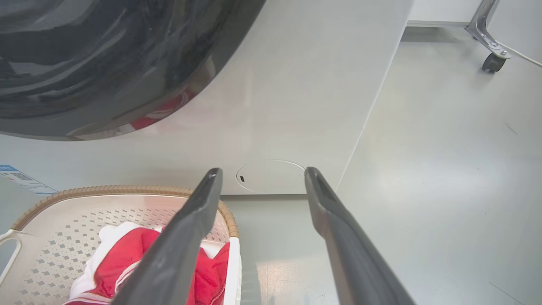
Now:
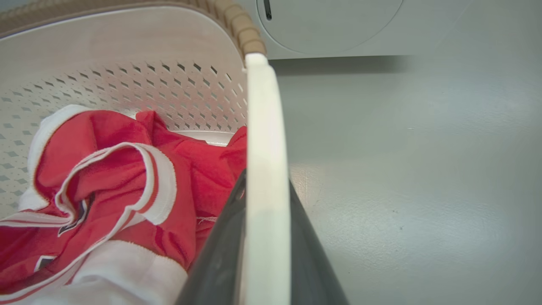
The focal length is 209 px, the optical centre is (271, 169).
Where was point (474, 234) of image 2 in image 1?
out of view
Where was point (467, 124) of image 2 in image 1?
[370, 238]
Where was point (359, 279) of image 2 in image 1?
out of view
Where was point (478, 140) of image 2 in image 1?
[377, 248]
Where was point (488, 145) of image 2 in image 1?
[383, 251]
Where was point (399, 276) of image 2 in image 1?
out of view
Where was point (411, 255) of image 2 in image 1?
out of view
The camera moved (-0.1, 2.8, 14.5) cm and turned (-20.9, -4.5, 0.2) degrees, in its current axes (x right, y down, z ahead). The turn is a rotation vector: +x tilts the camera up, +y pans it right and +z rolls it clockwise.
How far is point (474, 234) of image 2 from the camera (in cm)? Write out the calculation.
In image 1: out of view, so can't triangulate
Depth: about 17.1 cm
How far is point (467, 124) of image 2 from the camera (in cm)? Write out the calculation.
In image 1: (370, 238)
Lens distortion: too large to triangulate
Depth: about 19.5 cm
